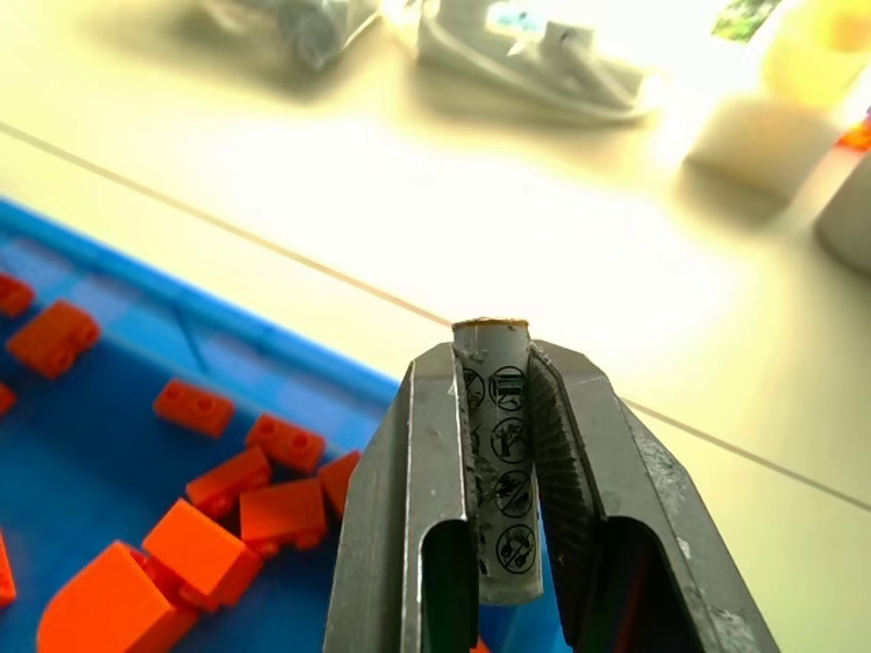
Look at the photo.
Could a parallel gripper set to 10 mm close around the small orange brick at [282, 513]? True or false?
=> False.
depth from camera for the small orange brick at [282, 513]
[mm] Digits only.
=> 196
